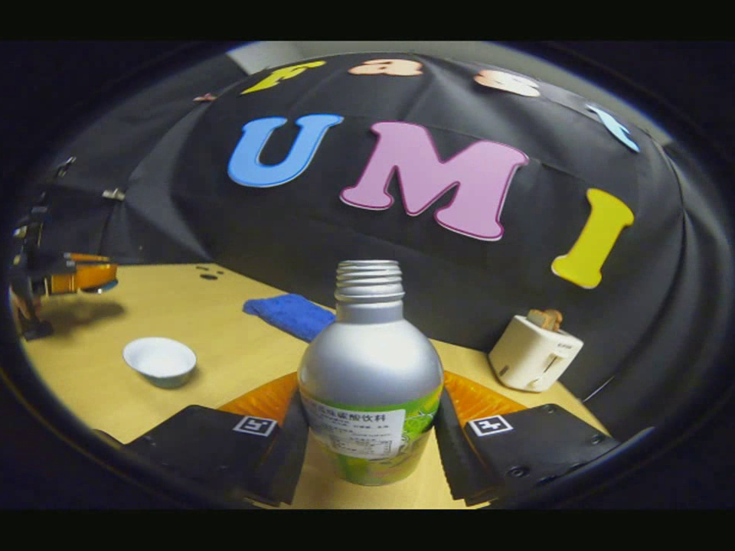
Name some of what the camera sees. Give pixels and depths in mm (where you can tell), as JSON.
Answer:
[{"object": "silver water bottle", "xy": [370, 360]}, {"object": "towel", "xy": [286, 314], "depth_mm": 462}]

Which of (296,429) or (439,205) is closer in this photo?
(296,429)

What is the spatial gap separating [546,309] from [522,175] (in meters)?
0.379

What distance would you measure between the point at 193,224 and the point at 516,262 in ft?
2.841

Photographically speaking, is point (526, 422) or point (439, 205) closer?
point (526, 422)

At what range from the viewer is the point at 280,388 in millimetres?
107

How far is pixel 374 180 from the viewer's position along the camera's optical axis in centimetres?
50.5

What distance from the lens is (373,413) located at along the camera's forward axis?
0.247ft

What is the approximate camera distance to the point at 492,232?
480 mm

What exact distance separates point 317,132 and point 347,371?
2.002ft

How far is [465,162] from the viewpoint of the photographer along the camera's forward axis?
446 mm

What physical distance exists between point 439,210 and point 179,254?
2.432 ft

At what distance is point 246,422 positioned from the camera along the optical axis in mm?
67

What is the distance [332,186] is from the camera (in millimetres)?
531

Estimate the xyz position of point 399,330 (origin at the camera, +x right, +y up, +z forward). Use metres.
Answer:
(0.012, -0.024, 0.091)

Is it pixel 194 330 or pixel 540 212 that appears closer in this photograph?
pixel 194 330

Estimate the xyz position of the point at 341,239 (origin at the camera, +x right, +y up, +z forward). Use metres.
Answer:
(-0.063, 0.097, 0.572)

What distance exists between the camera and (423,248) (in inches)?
20.94
